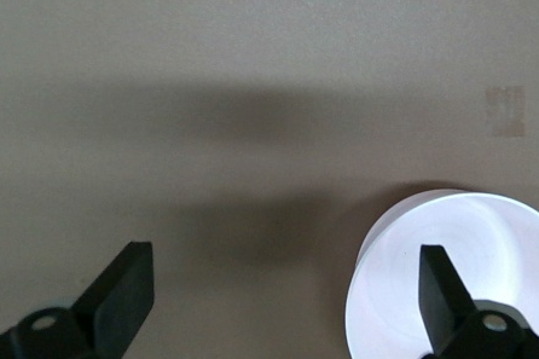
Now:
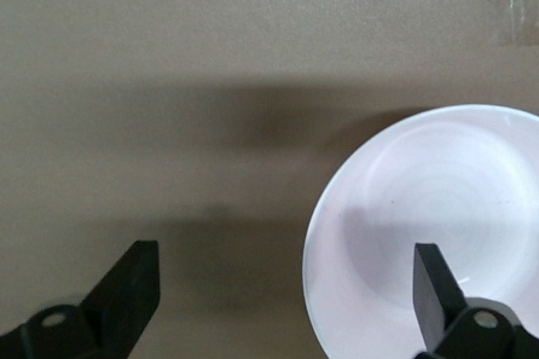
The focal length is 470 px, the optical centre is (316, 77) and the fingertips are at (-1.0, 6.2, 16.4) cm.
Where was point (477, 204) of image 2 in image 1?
[469, 256]
